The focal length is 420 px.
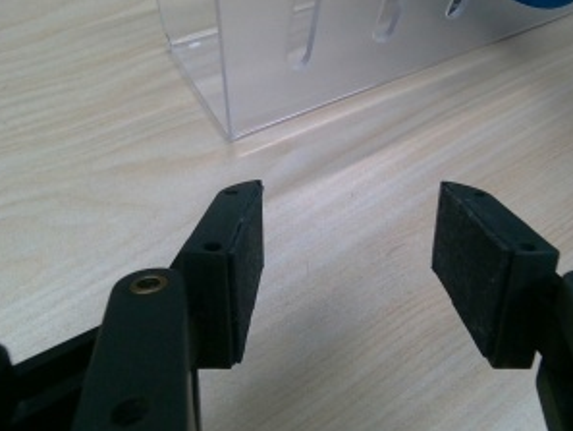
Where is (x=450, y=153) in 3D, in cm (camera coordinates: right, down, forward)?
(7.0, -2.6, 17.3)

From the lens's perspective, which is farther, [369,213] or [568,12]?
[568,12]

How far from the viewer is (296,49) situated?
0.480 ft

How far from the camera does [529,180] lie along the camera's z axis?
167mm

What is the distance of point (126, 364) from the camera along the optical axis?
0.188ft

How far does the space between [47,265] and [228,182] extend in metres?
0.07

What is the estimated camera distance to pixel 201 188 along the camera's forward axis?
159 mm

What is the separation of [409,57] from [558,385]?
6.07 inches

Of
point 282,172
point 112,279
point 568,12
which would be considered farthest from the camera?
point 568,12

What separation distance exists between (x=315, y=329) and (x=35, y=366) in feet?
0.27

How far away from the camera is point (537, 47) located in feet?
0.70

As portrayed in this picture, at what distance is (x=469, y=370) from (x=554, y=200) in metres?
0.08

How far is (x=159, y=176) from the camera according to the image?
0.529 feet

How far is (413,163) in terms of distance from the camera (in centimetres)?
16.9

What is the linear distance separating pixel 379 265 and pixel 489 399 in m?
0.05

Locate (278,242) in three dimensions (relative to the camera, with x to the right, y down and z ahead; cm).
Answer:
(-0.2, 0.9, 14.8)

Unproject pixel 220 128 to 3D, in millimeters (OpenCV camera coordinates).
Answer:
(-27, -36, 175)

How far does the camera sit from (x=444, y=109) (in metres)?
0.19

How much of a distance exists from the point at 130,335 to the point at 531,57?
0.23m

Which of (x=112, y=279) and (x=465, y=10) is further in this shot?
(x=465, y=10)

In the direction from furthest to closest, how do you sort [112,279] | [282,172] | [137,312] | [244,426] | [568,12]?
1. [568,12]
2. [282,172]
3. [112,279]
4. [244,426]
5. [137,312]

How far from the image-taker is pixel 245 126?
0.549 ft

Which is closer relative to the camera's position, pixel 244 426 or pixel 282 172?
pixel 244 426
